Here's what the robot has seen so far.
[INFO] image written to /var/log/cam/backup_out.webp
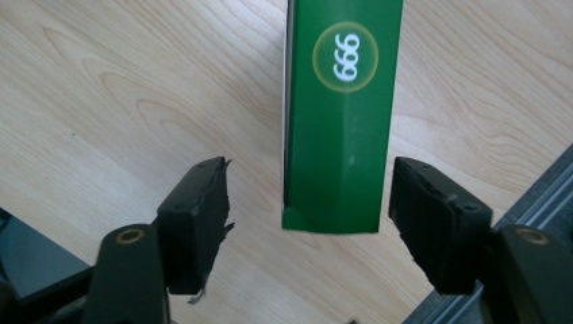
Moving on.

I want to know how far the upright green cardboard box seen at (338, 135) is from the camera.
I'd say 75 mm.
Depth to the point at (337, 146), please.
Somewhere near 75 mm.
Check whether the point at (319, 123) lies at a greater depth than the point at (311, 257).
no
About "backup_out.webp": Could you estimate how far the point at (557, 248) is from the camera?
I'd estimate 60 mm.
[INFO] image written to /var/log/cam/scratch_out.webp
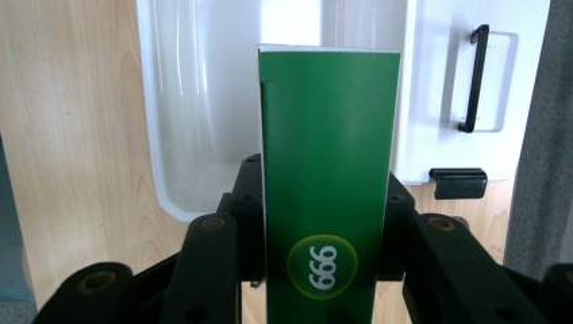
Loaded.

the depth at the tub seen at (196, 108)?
Maybe 304 mm.
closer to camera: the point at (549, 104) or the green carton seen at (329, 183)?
The green carton seen at (329, 183) is closer to the camera.
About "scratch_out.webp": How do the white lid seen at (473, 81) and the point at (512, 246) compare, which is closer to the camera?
The white lid seen at (473, 81) is nearer.
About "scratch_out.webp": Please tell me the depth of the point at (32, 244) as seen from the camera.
312 mm or so.
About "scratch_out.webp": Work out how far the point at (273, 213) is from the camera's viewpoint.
The camera is 71 mm from the point at (273, 213).
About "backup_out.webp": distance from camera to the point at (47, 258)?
231 mm.
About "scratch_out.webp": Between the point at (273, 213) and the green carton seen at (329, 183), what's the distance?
The distance is about 15 mm.
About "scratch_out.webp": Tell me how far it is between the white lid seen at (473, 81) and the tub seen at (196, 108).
approx 286 mm
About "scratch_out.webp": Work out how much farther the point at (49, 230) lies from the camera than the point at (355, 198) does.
Roughly 242 mm farther from the camera.
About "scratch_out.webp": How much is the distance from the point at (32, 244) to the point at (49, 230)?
It's about 24 mm.
